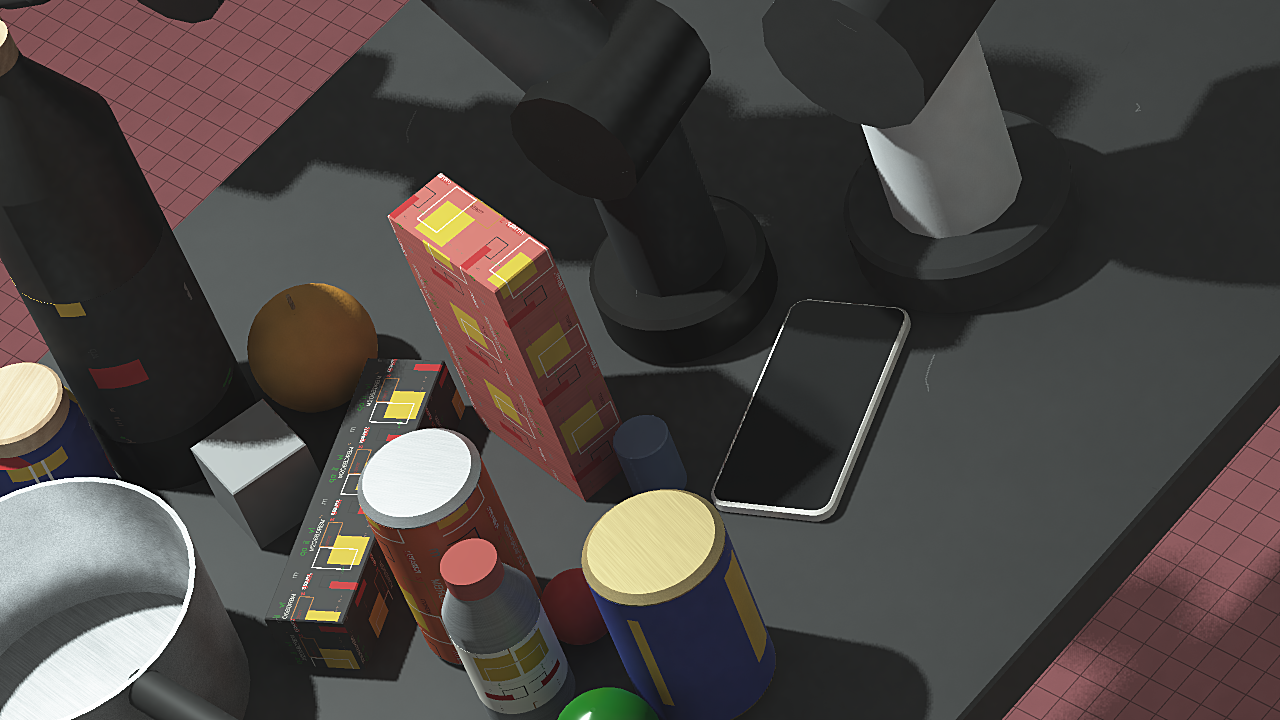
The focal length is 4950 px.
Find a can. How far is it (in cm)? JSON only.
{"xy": [679, 606], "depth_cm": 244.0}
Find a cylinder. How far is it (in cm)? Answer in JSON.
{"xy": [648, 455], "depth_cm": 259.5}
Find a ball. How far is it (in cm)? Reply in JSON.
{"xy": [573, 608], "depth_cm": 254.5}
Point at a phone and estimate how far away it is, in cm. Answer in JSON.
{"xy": [811, 410], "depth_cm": 262.7}
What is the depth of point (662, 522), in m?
2.464
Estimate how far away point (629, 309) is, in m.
2.676
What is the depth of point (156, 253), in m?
2.631
